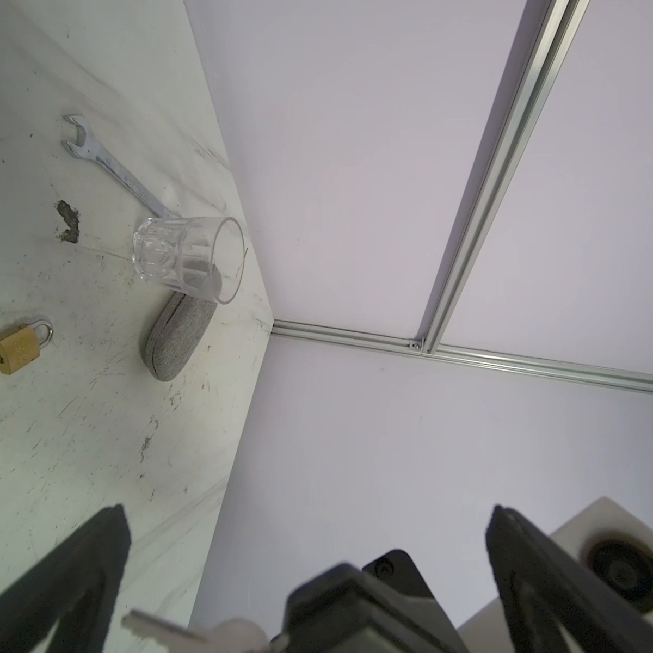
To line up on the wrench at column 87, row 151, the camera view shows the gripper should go up.
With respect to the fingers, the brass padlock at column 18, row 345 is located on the left.
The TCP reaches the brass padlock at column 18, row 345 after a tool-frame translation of 196 millimeters to the left, 38 millimeters down and 157 millimeters forward.
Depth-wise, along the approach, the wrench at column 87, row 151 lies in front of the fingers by 259 millimeters.
